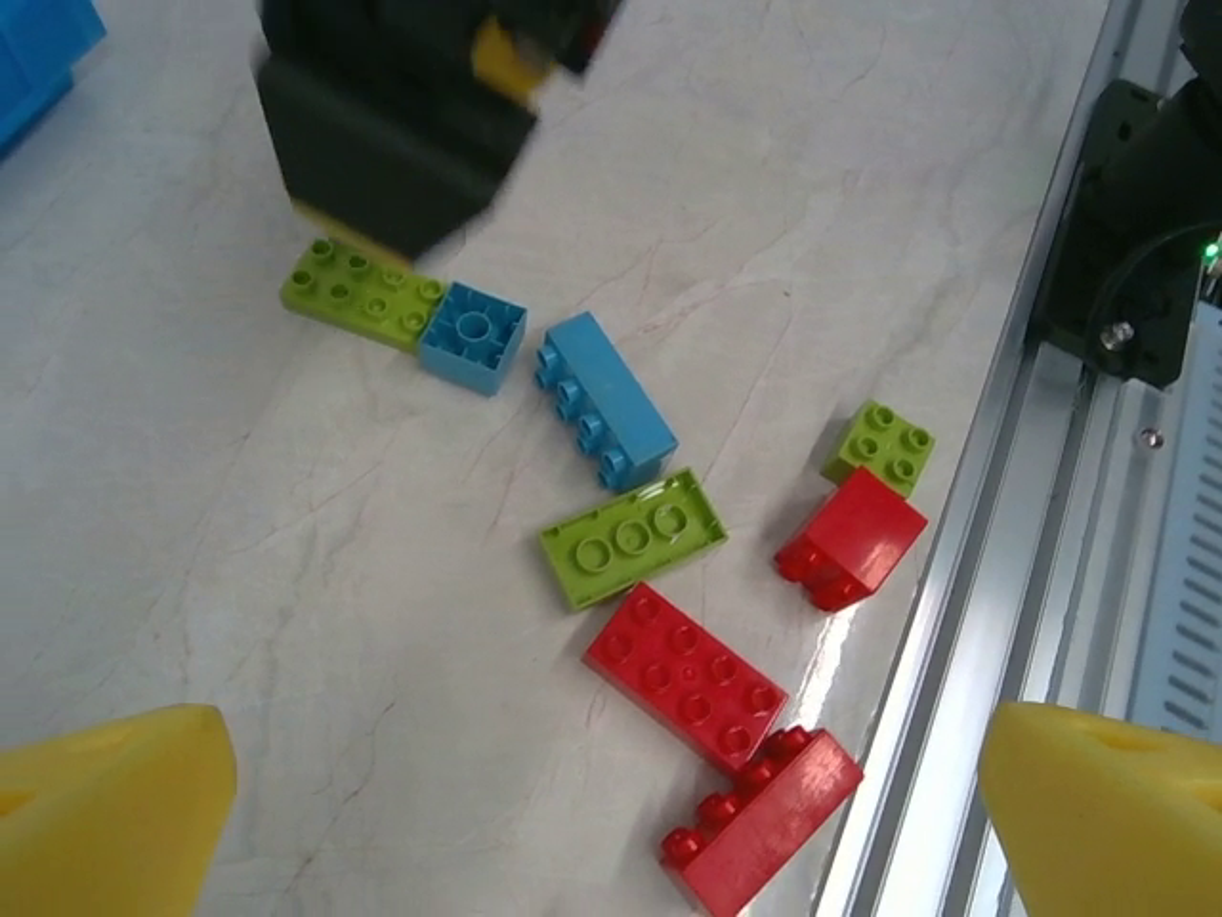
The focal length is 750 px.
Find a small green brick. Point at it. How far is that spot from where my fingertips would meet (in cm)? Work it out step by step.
Where the fingertips would meet: at (606, 744), depth ≈ 9.3 cm
Small green brick: at (655, 526), depth ≈ 27.7 cm
Ahead = object depth − fingertip depth = 27.7 − 9.3 = 18.4 cm
Right of the fingertips ≈ 2.0 cm
Down from the fingertips ≈ -1.1 cm
Straight-line distance = √(ahead² + right² + down²) = √(18.4² + 2.0² + (-1.1)²) = 18.5 cm
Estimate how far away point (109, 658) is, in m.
0.24
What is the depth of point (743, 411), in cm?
31.4
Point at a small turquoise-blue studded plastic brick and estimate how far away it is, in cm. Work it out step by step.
Pixel: (625, 434)
Opposite edges: (550, 328), (650, 478)
Span in the image = √((650 − 550)² + (478 − 328)²) = 180 px
True span ≈ 6.7 cm
Distance = focal length × true span ÷ span in the image = 750 × 6.7 ÷ 180 = 27.9 cm
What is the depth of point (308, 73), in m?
0.16
